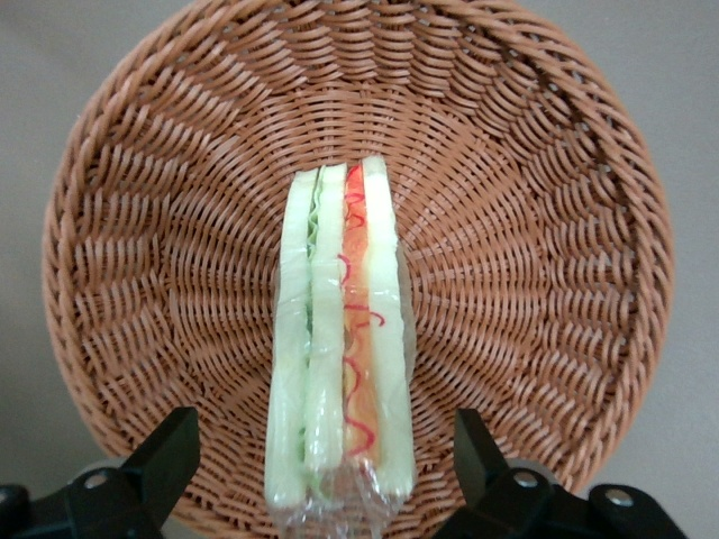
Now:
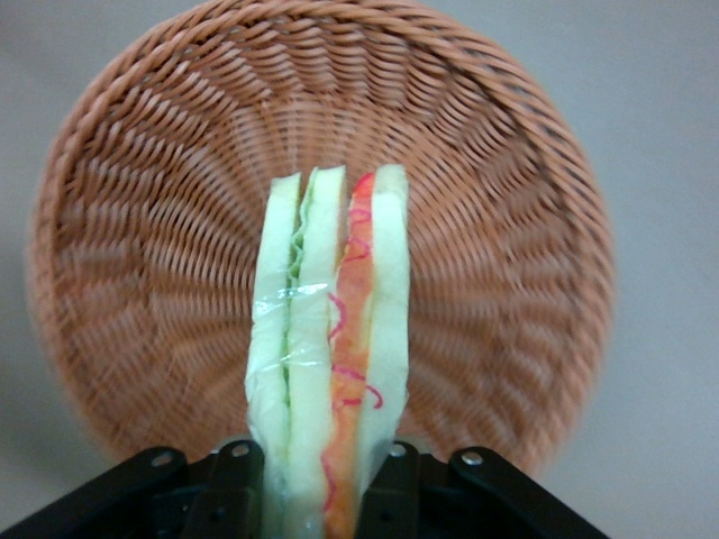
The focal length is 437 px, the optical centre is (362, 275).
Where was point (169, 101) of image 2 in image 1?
[201, 85]
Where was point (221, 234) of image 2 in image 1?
[248, 229]
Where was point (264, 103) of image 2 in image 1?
[299, 92]
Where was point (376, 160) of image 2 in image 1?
[416, 152]
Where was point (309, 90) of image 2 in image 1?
[347, 79]
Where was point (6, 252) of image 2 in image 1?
[6, 250]
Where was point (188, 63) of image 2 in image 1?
[225, 43]
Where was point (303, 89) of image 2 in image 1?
[341, 77]
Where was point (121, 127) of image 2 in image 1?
[150, 110]
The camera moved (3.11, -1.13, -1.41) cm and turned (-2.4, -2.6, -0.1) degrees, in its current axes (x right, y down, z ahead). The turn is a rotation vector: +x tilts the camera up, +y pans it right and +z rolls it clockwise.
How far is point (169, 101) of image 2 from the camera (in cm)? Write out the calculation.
Match in image 1: (201, 85)
Lens distortion: small
Without the rotation = (201, 85) rotated by (2.4, 2.6, 0.1) degrees = (221, 66)
Parallax in x = 221 - 169 = 52 px
Pixels from centre = 221 - 362 = -141 px
Depth = (focal length · move right - pixels from centre · move ahead) / parallax = (437 · 3.11 - (-141) · (-1.41)) / 52 = (1359.07 - 198.81) / 52 = 1160.26 / 52 = 22.3 cm
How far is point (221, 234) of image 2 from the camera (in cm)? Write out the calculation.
Match in image 1: (248, 229)
Lens distortion: small
Without the rotation = (248, 229) rotated by (2.4, 2.6, 0.1) degrees = (269, 211)
Parallax in x = 269 - 221 = 48 px
Pixels from centre = 269 - 362 = -93 px
Depth = (focal length · move right - pixels from centre · move ahead) / parallax = (437 · 3.11 - (-93) · (-1.41)) / 48 = (1359.07 - 131.13) / 48 = 1227.94 / 48 = 25.6 cm
